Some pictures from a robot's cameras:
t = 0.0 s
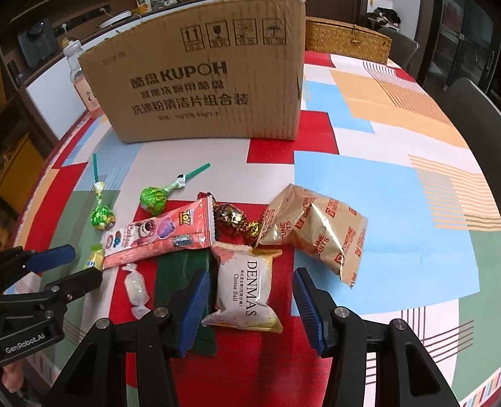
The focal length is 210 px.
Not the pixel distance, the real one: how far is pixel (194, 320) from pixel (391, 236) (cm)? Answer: Roughly 16.4 cm
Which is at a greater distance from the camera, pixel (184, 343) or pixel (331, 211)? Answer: Pixel (331, 211)
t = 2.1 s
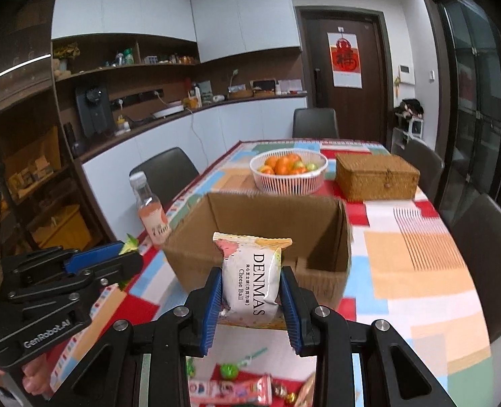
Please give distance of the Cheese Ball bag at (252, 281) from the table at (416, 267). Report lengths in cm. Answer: Roughly 40.2 cm
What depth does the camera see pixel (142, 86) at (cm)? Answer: Roughly 144.6 cm
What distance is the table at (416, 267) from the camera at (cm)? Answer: Roughly 30.5 cm
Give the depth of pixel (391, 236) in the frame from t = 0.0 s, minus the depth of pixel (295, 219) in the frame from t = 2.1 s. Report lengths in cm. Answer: -18.2 cm
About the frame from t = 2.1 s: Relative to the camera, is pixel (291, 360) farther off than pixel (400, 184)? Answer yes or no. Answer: No
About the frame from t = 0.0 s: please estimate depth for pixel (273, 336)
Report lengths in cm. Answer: Roughly 11.8 cm
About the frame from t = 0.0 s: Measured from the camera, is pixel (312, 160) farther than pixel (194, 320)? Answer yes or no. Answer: Yes
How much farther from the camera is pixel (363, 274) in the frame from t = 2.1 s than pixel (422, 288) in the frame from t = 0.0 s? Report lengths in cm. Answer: 21.2 cm
